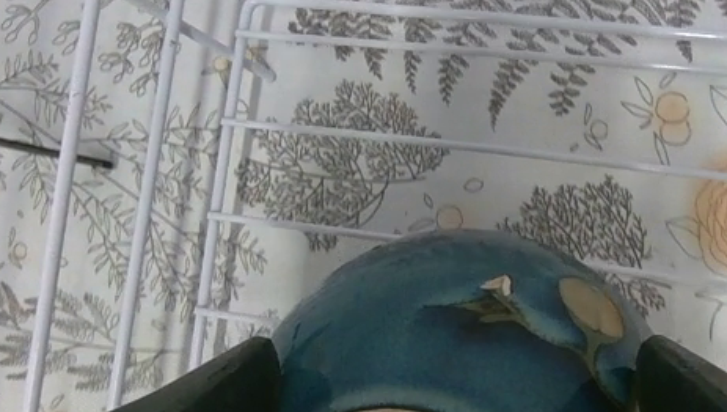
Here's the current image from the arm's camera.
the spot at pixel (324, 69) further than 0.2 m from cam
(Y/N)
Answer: Y
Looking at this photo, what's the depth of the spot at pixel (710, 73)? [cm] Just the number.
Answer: 21.0
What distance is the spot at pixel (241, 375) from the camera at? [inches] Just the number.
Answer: 5.0
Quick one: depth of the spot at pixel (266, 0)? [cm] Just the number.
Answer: 25.7
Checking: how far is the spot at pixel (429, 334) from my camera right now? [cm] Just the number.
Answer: 12.3
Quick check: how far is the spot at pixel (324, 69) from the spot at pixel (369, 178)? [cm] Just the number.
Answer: 4.2
